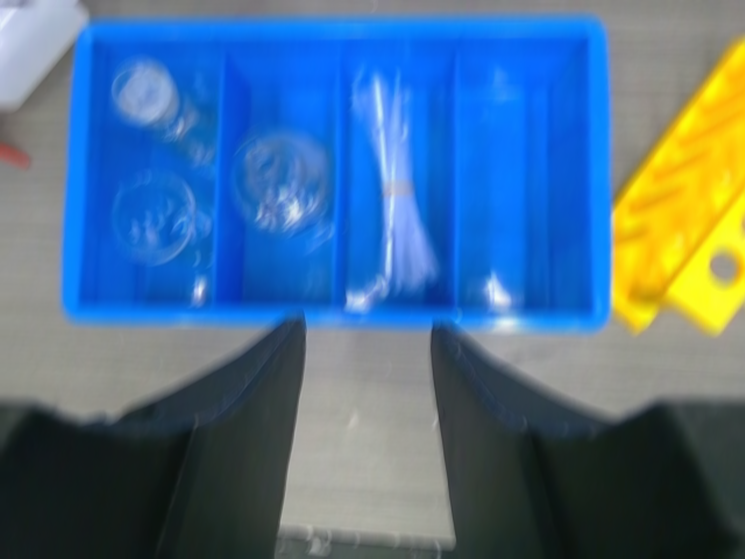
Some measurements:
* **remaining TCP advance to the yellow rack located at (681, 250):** 5 inches
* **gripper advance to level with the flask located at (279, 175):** 6 inches
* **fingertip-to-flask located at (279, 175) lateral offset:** 2 inches to the left
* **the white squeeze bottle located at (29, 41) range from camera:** 14 inches
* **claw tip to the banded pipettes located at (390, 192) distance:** 8 inches
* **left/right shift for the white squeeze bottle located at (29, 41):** 10 inches to the left
